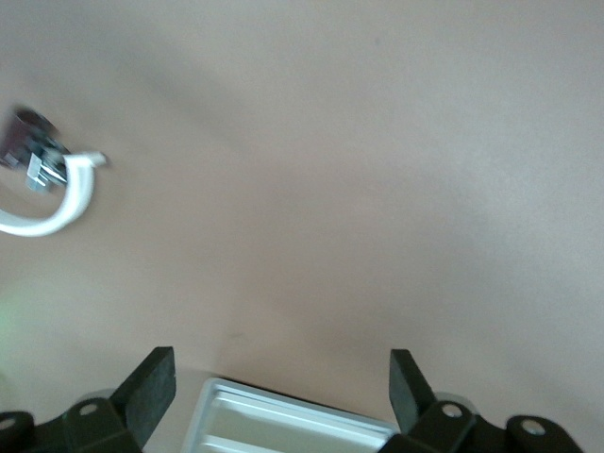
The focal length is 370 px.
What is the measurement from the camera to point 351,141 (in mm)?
375

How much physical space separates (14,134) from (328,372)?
45.8 centimetres

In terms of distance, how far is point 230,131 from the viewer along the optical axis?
1.237 feet

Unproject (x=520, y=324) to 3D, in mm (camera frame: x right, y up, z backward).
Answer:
(270, -117, -455)

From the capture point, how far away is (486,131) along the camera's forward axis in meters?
0.363

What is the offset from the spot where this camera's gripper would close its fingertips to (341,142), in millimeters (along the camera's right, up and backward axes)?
(47, 152, -212)

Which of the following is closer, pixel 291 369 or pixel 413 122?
pixel 413 122

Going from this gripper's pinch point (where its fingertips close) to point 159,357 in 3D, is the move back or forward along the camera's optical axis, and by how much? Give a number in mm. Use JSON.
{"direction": "back", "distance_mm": 27}

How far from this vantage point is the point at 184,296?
1.521 ft

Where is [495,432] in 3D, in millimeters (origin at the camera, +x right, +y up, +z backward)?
(54, -57, -102)

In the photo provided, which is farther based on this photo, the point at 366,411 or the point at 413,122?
the point at 366,411

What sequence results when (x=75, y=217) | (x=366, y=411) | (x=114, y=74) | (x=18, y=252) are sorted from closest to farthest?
(x=114, y=74) → (x=75, y=217) → (x=18, y=252) → (x=366, y=411)

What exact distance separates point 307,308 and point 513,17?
1.208ft

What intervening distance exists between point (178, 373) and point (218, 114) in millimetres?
363

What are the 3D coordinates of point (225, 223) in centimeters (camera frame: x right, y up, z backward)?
(-9.2, 0.8, -42.0)

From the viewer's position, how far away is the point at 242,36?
340 mm

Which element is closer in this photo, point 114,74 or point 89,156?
point 114,74

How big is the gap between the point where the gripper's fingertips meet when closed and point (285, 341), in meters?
0.332

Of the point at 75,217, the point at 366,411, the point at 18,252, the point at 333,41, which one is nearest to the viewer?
the point at 333,41

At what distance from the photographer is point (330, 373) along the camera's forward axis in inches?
19.86

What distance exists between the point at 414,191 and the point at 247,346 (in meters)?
0.296

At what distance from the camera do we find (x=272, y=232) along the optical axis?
421 mm

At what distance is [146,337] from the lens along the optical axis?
0.493 metres

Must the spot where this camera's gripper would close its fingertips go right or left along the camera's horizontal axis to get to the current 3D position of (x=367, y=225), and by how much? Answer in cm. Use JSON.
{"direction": "right", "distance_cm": 8.1}

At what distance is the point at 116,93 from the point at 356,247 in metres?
0.301

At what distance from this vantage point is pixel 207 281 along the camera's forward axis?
17.83 inches

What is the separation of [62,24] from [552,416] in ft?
2.499
